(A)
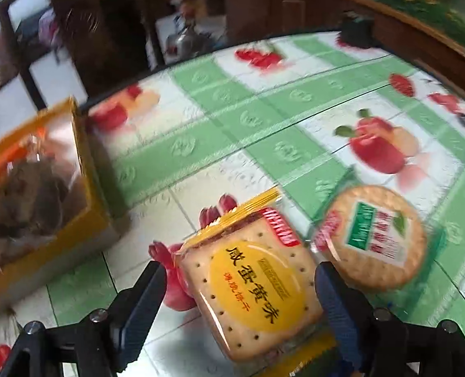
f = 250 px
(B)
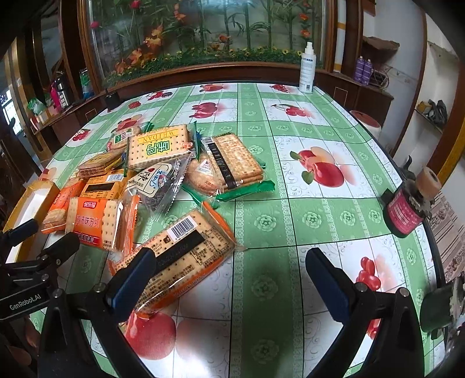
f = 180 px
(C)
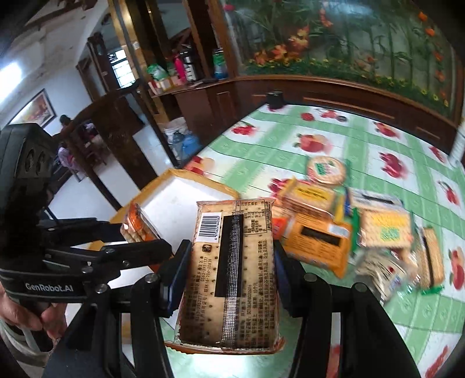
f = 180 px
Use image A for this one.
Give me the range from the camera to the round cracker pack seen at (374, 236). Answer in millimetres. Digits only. 133
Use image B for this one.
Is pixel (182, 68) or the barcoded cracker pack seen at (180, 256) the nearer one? barcoded cracker pack seen at (180, 256)
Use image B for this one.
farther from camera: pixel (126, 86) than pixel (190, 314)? Yes
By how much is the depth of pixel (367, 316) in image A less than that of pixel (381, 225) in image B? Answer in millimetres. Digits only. 93
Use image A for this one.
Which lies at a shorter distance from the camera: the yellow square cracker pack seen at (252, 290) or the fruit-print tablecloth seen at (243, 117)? yellow square cracker pack
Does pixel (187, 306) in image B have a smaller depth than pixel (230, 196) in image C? Yes
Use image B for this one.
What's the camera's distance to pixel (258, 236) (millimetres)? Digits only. 170
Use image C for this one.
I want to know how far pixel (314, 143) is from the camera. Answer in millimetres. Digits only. 368
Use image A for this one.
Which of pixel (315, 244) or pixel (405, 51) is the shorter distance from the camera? pixel (315, 244)
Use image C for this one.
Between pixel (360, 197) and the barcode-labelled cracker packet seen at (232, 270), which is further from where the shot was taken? pixel (360, 197)
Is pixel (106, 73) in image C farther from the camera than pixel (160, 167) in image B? Yes
